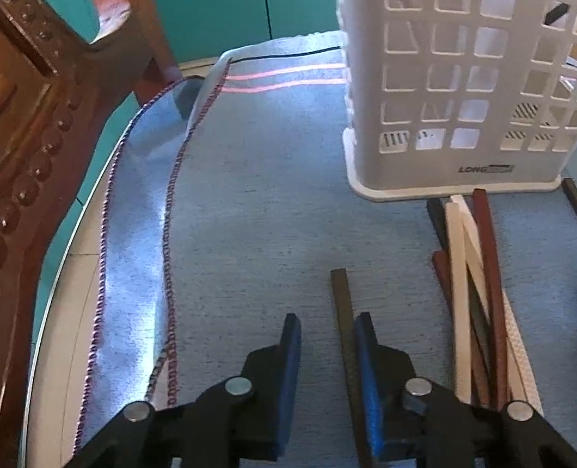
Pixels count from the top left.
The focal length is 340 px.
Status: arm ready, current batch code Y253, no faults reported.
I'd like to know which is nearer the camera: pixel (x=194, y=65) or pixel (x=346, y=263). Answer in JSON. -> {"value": "pixel (x=346, y=263)"}
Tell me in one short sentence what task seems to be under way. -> A gripper seems to be about to pick up a thin dark stick from the table.
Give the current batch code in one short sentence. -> The current batch code is Y253.
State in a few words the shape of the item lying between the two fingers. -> Long, thin and straight.
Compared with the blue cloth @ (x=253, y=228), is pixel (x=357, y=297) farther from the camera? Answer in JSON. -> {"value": false}
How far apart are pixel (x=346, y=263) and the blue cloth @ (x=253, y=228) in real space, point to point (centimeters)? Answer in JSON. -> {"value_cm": 4.7}
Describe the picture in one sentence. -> A black gripper reaches over a blue cloth with several thin dark and light sticks on it, next to a pale plastic basket with a carved wooden piece of furniture at the left.
